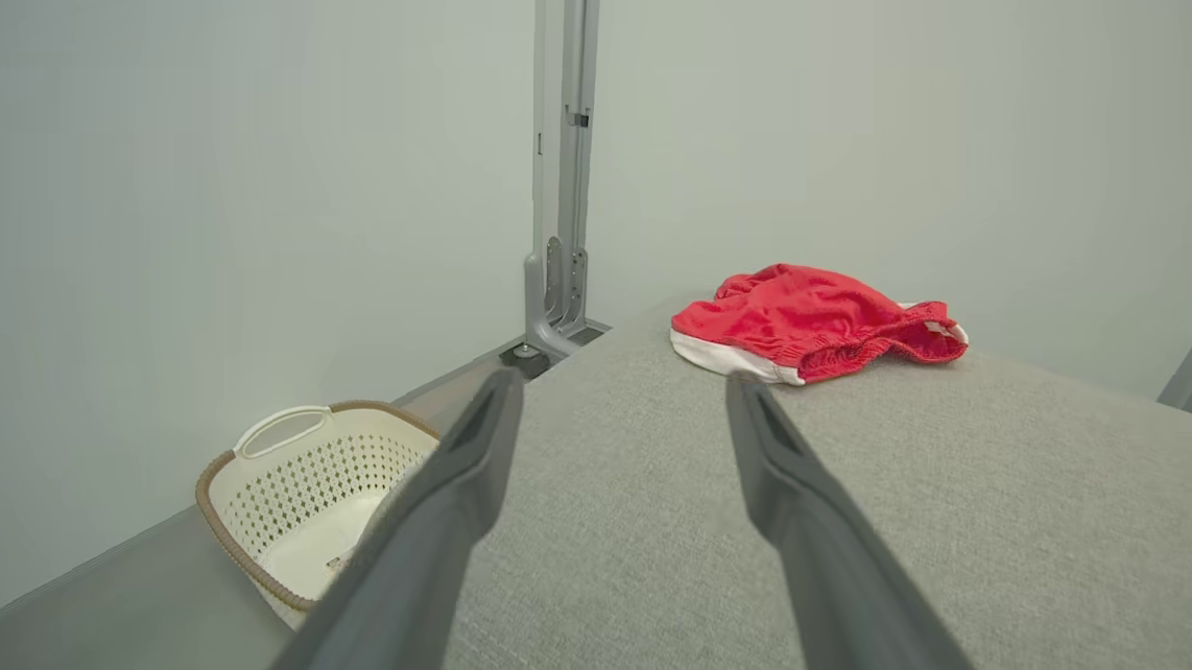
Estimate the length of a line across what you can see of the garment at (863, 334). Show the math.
True size ≈ 23.0 cm
Endpoints: (683, 309), (966, 349)
Apparent size = √((966 - 683)² + (349 - 309)²) = 286 px
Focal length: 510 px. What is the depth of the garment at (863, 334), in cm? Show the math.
Distance = focal length · true size / apparent size = 510 · 23.0 / 286 = 41.0 cm
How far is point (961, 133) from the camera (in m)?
0.616
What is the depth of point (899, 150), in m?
0.657
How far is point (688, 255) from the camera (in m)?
0.866
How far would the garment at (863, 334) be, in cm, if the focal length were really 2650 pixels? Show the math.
Distance = focal length · true size / apparent size = 2650 · 23.0 / 286 = 213.1 cm
